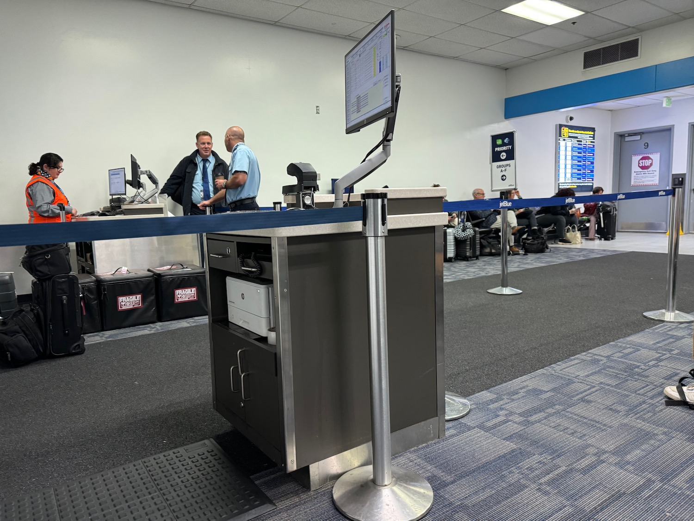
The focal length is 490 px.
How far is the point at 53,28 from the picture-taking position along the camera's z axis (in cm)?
490

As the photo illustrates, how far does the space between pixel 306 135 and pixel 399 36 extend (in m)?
2.00

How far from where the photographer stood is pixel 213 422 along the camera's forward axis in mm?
2084

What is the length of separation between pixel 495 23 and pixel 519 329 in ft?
16.6

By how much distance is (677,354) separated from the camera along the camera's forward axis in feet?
8.82

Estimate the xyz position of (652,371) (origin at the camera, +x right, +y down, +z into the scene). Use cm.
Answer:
(152, 55, 245)

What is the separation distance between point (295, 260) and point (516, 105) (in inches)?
345

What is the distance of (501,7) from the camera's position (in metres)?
6.12

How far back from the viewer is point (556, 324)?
3467 millimetres

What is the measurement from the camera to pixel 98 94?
5160mm

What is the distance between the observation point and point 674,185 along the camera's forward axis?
3.34 m

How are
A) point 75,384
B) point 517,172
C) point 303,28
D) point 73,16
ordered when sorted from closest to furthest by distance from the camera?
point 75,384 < point 73,16 < point 303,28 < point 517,172

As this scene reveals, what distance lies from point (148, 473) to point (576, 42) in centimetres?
852

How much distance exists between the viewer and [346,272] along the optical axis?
1.59 m

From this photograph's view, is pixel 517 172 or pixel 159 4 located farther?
pixel 517 172

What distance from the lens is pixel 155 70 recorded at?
5.47 meters

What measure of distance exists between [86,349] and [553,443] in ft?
9.64

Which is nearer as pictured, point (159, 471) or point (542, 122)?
point (159, 471)

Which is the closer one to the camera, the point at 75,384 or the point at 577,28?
the point at 75,384

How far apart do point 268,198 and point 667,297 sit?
450cm

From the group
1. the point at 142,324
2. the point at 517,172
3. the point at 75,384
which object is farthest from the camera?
the point at 517,172

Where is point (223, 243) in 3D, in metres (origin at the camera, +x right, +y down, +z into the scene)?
(-0.46, -0.06, 1.85)

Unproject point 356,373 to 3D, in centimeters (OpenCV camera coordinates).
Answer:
(3, 37, 164)
